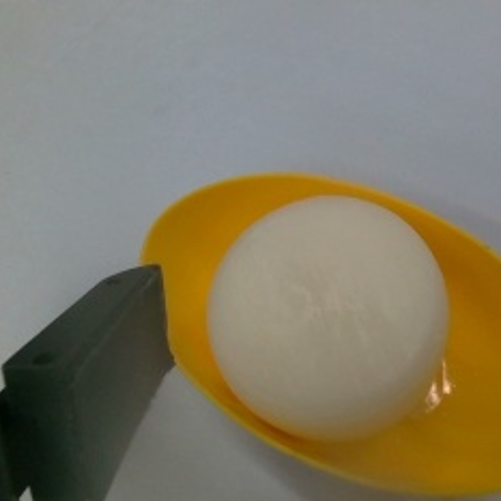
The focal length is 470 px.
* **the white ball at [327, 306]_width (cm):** 6
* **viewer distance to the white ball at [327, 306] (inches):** 5
